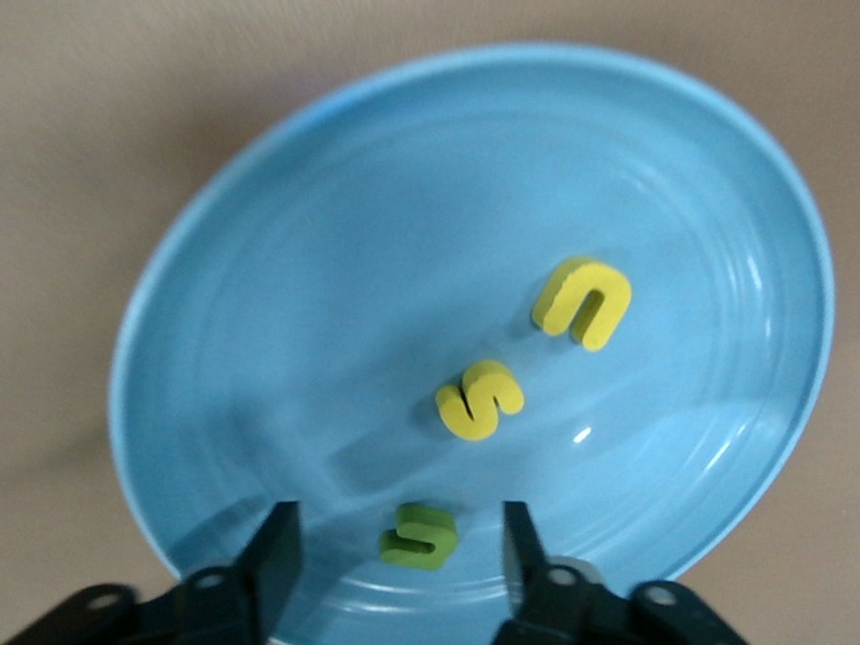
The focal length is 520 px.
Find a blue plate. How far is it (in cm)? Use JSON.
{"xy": [337, 269], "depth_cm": 13.5}
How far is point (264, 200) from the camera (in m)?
0.117
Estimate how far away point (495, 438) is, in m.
0.170
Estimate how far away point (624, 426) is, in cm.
17.6
